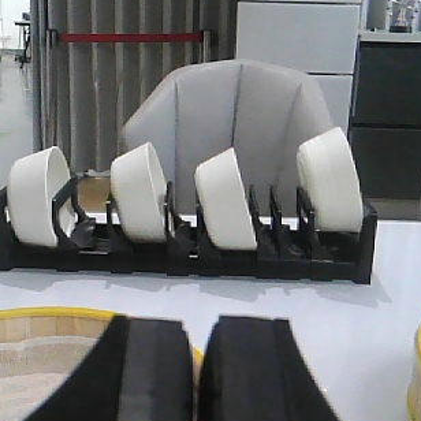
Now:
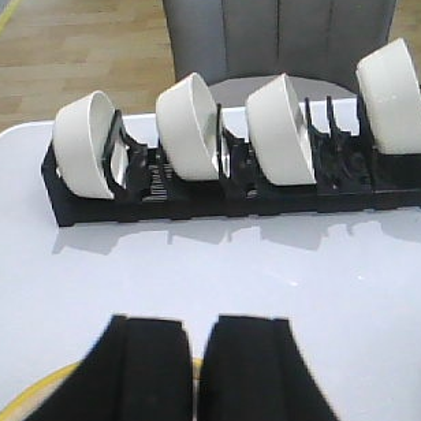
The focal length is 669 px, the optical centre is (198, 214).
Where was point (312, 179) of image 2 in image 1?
[253, 242]
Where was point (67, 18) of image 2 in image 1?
hidden
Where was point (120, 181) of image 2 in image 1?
[67, 234]
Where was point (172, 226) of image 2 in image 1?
[112, 277]
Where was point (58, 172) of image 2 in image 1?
[7, 215]
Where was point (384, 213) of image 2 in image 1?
[320, 284]
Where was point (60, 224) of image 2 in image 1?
out of view
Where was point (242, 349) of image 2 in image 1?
on the gripper
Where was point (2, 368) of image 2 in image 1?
out of view
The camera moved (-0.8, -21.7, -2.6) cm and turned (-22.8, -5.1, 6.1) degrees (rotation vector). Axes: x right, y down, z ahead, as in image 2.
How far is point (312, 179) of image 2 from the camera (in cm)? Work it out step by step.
Match in image 1: (253, 242)
Lens distortion: small
Without the rotation = (253, 242) rotated by (22.8, 5.1, -6.1) degrees = (308, -46)
Parallax in y = -46 − 179 = -225 px
Pixels from centre = -46 − 214 = -260 px
Depth = (focal length × move down − pixels from centre × move ahead) ÷ parallax = (669 × (-21.7) − (-260) × (-2.6)) ÷ (-225) = (-14517.3 − 676) ÷ (-225) = -15193.3 ÷ (-225) = 67.5 cm
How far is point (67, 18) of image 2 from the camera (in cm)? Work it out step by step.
Match in image 1: hidden, so can't triangulate
Depth ≈ 316.3 cm
